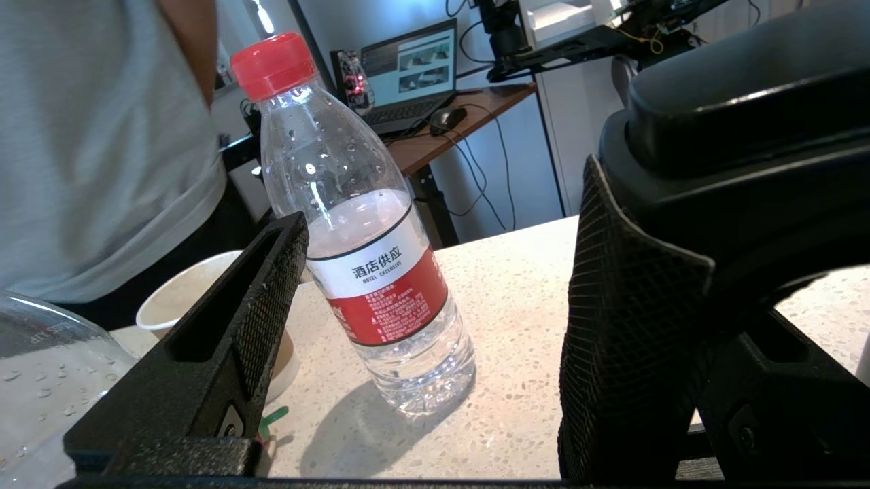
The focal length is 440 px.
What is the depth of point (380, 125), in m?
1.099
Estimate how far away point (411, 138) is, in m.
0.970
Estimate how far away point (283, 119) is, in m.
0.186
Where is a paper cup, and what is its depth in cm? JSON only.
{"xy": [181, 299], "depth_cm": 30.4}
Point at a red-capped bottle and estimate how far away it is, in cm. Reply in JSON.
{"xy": [356, 230], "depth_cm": 20.1}
